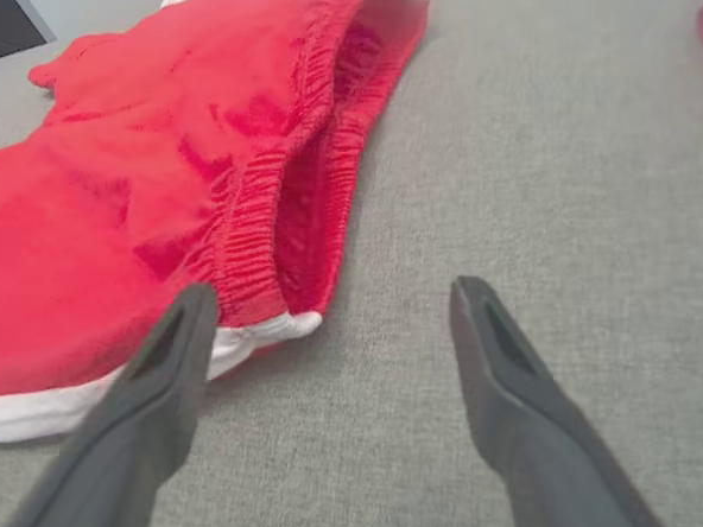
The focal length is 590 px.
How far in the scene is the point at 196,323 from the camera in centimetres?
9.5

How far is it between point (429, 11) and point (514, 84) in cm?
9.7

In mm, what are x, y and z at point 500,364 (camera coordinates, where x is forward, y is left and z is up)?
(90, -22, -15)

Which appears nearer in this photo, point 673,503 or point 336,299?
point 673,503

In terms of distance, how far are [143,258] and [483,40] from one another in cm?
18.5

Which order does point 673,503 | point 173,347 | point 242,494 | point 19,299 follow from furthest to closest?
point 19,299
point 242,494
point 673,503
point 173,347

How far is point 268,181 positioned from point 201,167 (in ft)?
0.229

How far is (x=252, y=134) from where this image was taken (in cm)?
25.4

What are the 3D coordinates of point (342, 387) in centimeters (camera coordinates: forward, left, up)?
(18.8, 0.3, -4.0)

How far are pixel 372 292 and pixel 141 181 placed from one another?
0.124 m

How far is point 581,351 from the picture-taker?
0.167 meters

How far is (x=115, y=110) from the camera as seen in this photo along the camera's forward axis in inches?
12.24

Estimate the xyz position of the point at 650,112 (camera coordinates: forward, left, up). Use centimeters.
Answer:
(20.6, -10.4, 5.3)

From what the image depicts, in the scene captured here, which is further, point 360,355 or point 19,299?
point 19,299

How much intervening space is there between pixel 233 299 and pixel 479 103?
13.7cm

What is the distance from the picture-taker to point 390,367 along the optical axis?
18.5 cm

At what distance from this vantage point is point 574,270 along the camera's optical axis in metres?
0.181

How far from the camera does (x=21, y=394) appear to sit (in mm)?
222

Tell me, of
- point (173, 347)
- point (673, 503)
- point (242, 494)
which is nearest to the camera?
point (173, 347)

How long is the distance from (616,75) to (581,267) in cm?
9.0

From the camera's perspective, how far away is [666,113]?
204mm

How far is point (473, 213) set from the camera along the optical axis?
0.208 metres

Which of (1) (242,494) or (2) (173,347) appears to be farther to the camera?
(1) (242,494)
